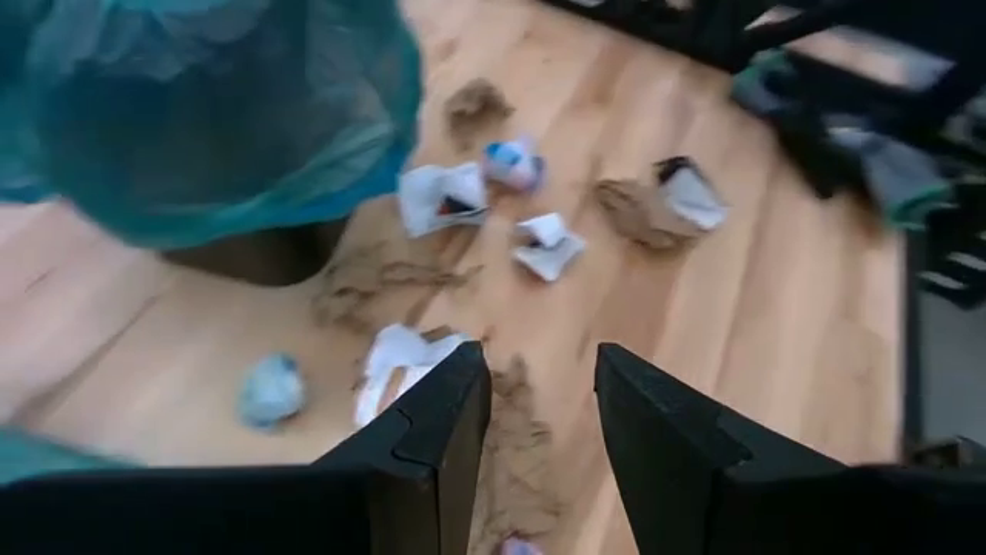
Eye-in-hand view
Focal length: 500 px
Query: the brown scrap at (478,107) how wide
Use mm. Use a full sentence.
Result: Edge to edge, the brown scrap at (478,107) spans 45 millimetres.
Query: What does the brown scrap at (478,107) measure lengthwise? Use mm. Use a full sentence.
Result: End to end, the brown scrap at (478,107) spans about 63 millimetres.
